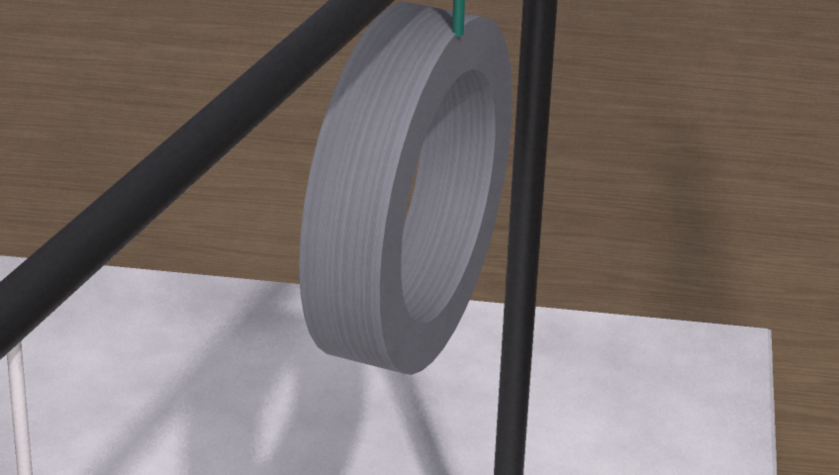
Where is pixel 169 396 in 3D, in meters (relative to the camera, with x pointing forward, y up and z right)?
(0.885, -0.070, -0.110)

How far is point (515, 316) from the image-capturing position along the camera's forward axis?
679 millimetres

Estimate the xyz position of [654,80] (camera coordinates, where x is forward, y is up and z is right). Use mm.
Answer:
(3120, 243, 365)

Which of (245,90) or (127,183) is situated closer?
(127,183)

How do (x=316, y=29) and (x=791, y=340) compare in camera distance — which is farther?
(x=791, y=340)

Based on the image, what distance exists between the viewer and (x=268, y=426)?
2.848 feet

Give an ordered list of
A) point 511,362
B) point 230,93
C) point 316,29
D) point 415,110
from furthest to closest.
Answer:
1. point 511,362
2. point 415,110
3. point 316,29
4. point 230,93

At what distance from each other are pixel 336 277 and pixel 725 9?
9.475ft

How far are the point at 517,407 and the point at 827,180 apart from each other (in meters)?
2.235

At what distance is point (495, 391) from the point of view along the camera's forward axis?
89.6 cm

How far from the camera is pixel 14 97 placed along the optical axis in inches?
118.29

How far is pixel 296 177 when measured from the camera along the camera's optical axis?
282.1 cm

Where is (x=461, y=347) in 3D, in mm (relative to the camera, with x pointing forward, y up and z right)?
(925, -51, 19)

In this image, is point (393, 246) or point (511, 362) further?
point (511, 362)

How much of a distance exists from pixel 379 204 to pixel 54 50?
2.681 m

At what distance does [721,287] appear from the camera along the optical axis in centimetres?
260.5

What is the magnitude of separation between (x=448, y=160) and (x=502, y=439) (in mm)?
126

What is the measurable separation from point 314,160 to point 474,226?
3.67 inches

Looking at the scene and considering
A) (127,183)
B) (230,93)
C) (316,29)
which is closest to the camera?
(127,183)

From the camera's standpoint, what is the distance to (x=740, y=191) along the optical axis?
282.6 cm

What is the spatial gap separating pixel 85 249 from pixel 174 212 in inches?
93.05

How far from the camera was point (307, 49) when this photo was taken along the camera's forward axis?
0.456 meters

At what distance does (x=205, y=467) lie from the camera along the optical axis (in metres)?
0.842
